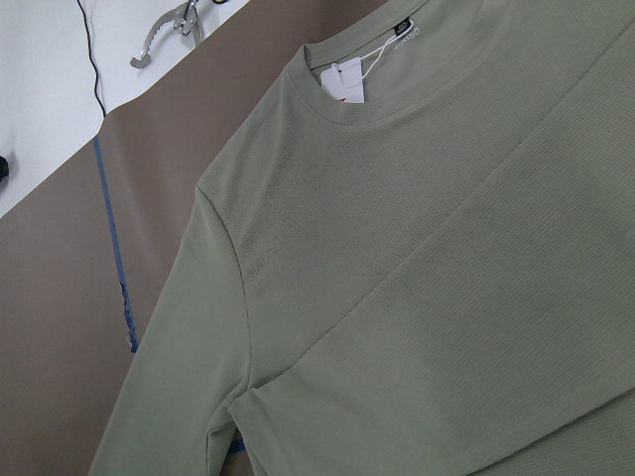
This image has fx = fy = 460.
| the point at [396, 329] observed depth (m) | 0.344 |
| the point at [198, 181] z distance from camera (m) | 0.472 |
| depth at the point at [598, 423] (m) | 0.273 |
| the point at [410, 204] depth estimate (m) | 0.351 |
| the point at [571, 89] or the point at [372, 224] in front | point at [571, 89] |
